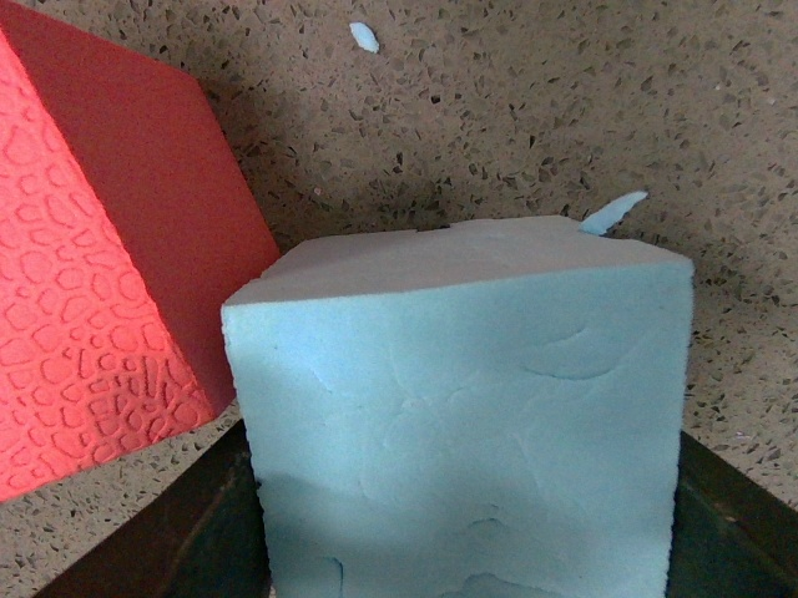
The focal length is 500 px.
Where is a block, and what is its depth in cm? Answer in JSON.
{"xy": [461, 393], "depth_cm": 6.7}
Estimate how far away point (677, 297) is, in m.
0.064
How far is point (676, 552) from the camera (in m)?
0.074
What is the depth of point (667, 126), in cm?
11.5
